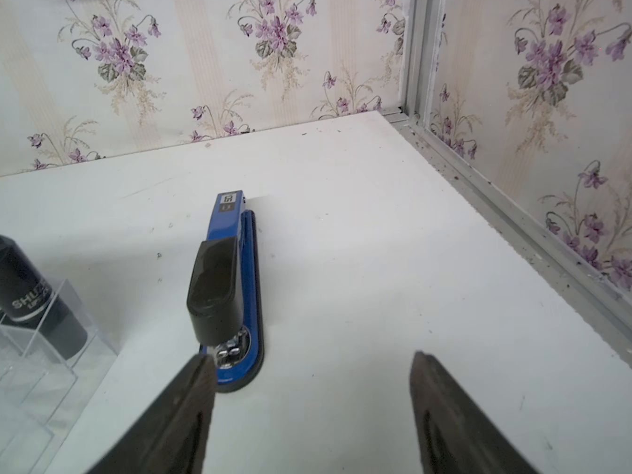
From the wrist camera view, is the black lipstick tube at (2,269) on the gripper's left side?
yep

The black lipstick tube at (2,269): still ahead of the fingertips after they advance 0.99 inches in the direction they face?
yep

